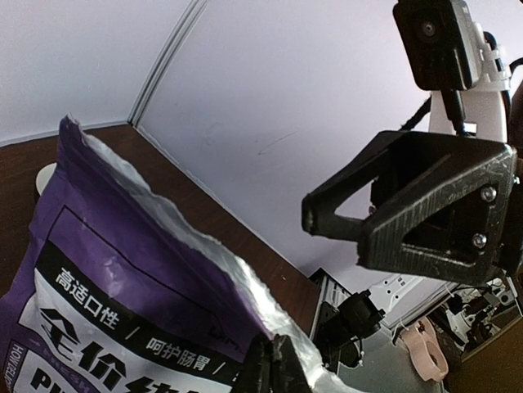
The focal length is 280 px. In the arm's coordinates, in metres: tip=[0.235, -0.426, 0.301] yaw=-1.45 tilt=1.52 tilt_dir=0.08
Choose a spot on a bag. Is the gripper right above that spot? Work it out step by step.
Bag: at (126, 300)
Spot straight below the gripper: (216, 386)
Error right in the image ≈ -0.055 m
Error up in the image ≈ 0.014 m
Image right, in the arm's axes = (cos(yaw), sin(yaw)) = (cos(-1.45), sin(-1.45)) = (0.121, -0.993)
Image up, in the arm's axes = (-sin(yaw), cos(yaw)) = (0.993, 0.121)
Move = error right × image right + error up × image up = -0.055 × (0.121, -0.993) + 0.014 × (0.993, 0.121) = (0.007, 0.056) m
Target = tip + move = (0.235, -0.426) + (0.007, 0.056) = (0.242, -0.370) m
Distance to move = √(0.007² + 0.056²) = 0.056 m
Lined up (within 0.02 m)? 0.056 ≥ 0.02, so no
